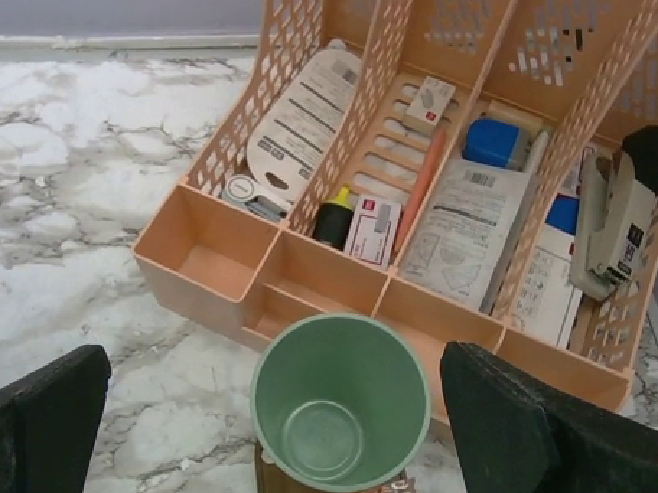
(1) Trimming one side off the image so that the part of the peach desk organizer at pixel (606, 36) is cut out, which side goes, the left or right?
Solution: right
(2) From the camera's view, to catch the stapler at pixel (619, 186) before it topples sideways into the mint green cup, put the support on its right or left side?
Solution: left
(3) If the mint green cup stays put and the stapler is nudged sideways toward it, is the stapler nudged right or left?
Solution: left
